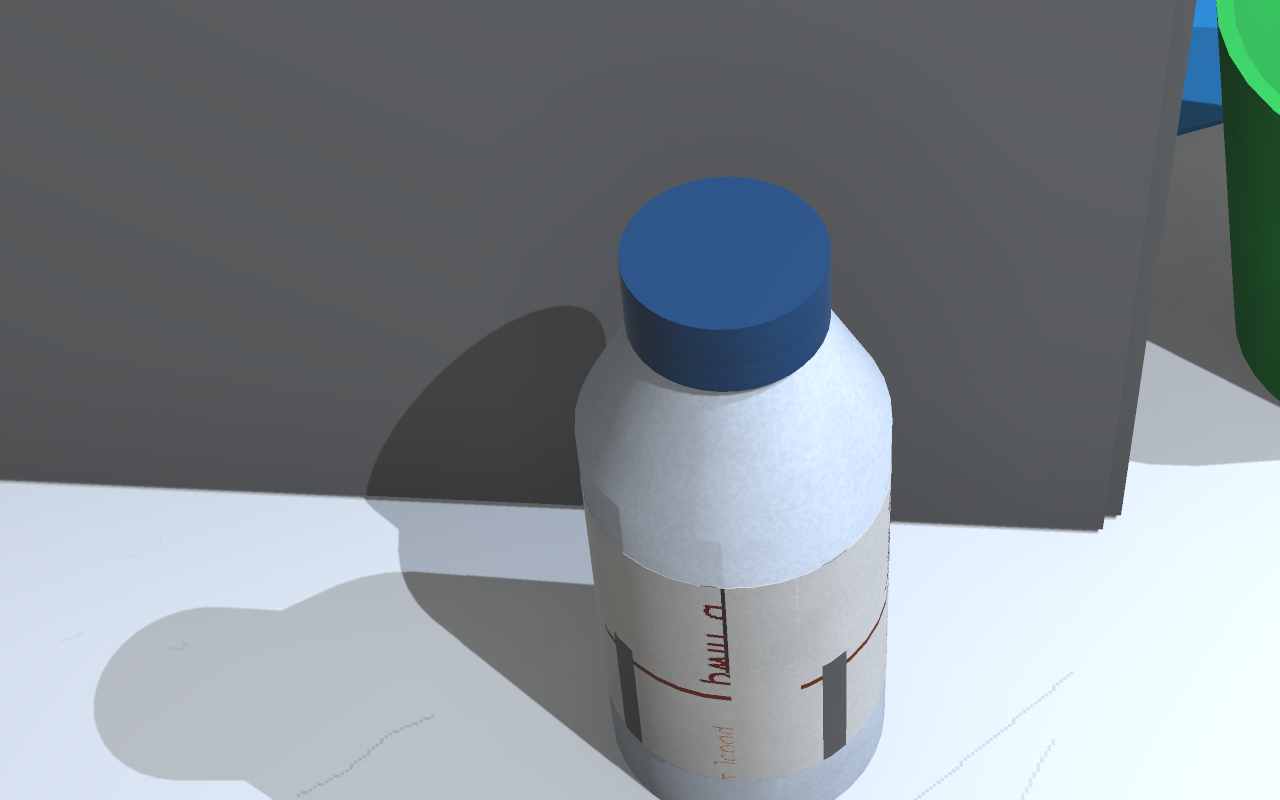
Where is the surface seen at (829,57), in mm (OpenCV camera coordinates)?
(29, -52, 361)

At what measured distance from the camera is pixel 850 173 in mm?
378

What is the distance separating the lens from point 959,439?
1.396 ft

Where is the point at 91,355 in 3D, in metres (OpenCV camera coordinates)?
(-0.100, -0.008, 0.434)

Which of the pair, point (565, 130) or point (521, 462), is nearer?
point (565, 130)

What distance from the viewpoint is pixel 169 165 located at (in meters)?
0.394

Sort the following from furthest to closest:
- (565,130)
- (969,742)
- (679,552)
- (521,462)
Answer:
(521,462) → (969,742) → (565,130) → (679,552)

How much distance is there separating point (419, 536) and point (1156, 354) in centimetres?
15.0

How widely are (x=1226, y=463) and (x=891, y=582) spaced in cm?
7.0

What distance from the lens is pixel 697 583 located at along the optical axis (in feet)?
1.162

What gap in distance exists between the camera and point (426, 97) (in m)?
0.376

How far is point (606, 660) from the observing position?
0.399 m

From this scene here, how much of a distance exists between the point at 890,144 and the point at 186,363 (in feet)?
0.460

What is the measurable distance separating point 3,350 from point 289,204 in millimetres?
73

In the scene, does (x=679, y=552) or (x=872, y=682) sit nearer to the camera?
(x=679, y=552)

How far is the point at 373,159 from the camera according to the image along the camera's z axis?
388 mm

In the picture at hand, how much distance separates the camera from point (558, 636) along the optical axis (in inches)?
17.11
